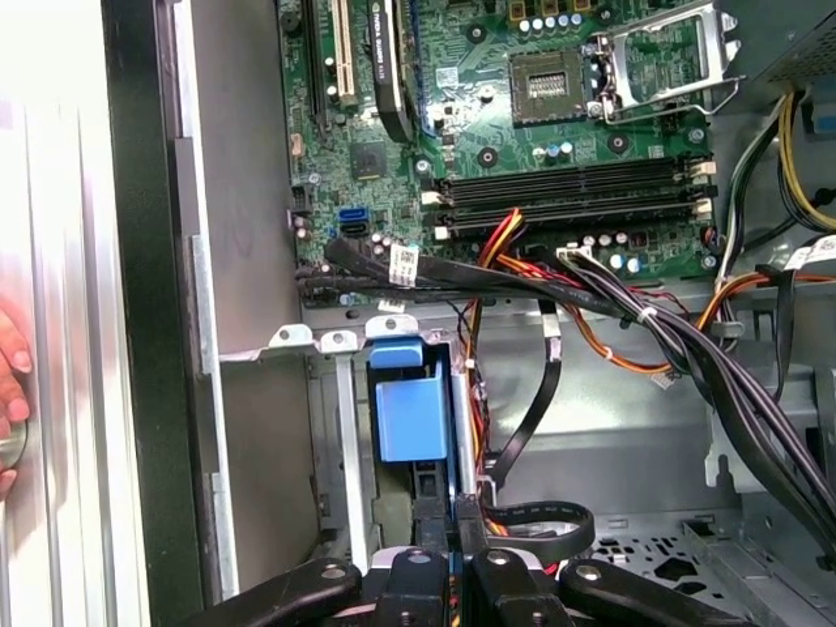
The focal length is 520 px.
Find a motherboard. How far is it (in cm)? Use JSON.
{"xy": [523, 119], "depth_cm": 30.0}
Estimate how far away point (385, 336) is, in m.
0.168
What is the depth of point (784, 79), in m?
0.258
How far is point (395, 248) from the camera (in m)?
0.233
